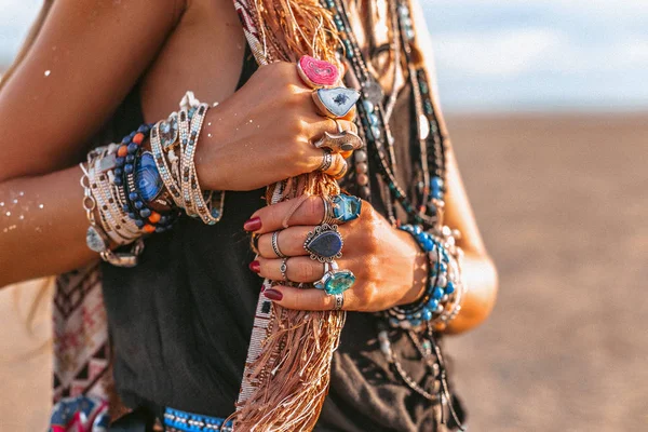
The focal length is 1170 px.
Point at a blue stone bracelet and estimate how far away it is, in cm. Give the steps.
Position in the image: (432, 284)
Edge pixels: (417, 326), (435, 239)
Apparent span = √((435 - 417)² + (326 - 239)²) = 89 px
Actual span ≈ 6.7 cm
Distance = focal length · actual span / apparent span = 1170 · 6.7 / 89 = 88.1 cm
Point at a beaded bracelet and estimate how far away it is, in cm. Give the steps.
Position in the image: (130, 185)
Edge pixels: (127, 135), (151, 232)
Apparent span = √((151 - 127)² + (232 - 135)²) = 100 px
Actual span ≈ 6.7 cm
Distance = focal length · actual span / apparent span = 1170 · 6.7 / 100 = 78.4 cm
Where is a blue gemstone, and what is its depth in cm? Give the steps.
Position in the image: (148, 178)
Edge pixels: (145, 152), (150, 201)
Apparent span = √((150 - 145)² + (201 - 152)²) = 49 px
Actual span ≈ 3.2 cm
Distance = focal length · actual span / apparent span = 1170 · 3.2 / 49 = 76.4 cm
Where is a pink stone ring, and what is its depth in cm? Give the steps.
Position in the image: (318, 72)
Edge pixels: (297, 64), (337, 80)
Apparent span = √((337 - 297)² + (80 - 64)²) = 43 px
Actual span ≈ 2.8 cm
Distance = focal length · actual span / apparent span = 1170 · 2.8 / 43 = 76.2 cm
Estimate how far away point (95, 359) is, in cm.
90.2
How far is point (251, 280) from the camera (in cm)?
82.1
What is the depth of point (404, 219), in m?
0.913
